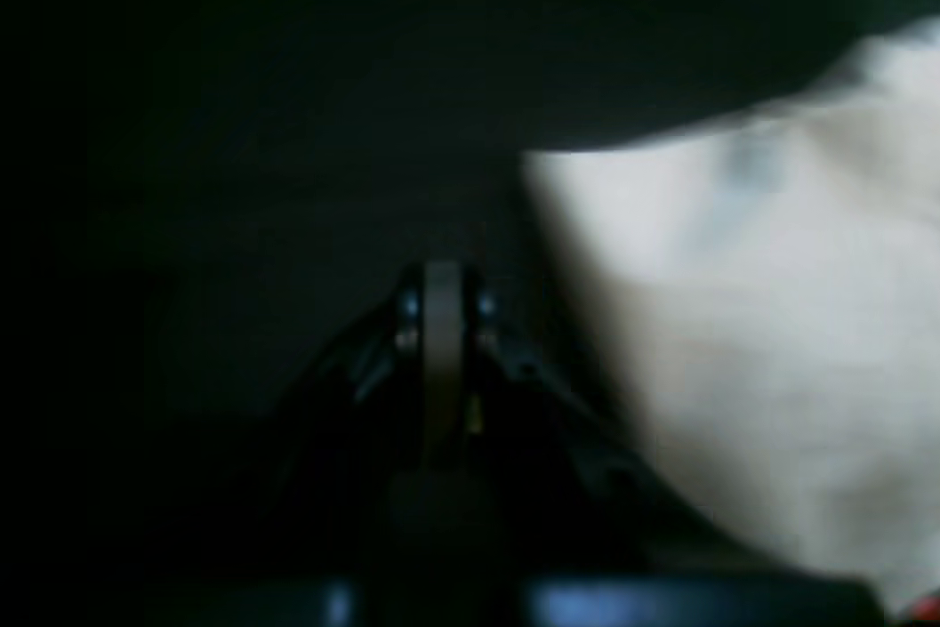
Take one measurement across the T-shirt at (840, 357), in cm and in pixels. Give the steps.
Real size ≈ 20.4 cm
Edges: (755, 106), (921, 596)
Size in the image = √((921 − 755)² + (596 − 106)²) = 517 px
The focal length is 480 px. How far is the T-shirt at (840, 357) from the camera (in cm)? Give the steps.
Distance from the camera = focal length × real size / size in the image = 480 × 20.4 / 517 = 18.9 cm
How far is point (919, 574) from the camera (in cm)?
18.7
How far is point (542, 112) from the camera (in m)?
0.176
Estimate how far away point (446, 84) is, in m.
0.173
